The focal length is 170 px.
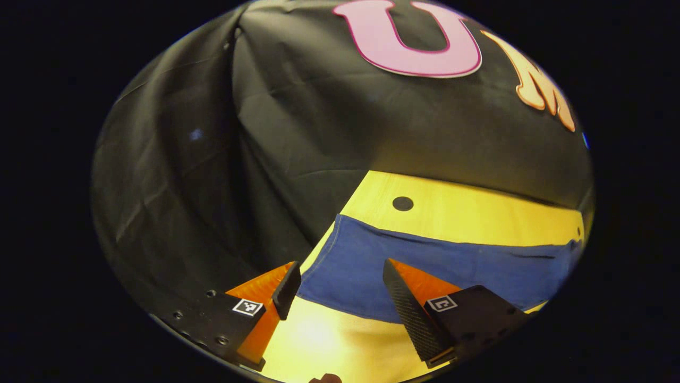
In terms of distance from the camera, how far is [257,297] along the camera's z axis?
74mm

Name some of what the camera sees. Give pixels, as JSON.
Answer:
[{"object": "jeans", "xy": [425, 261]}, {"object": "table", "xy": [477, 218]}, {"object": "black cloth wall", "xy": [255, 139]}]
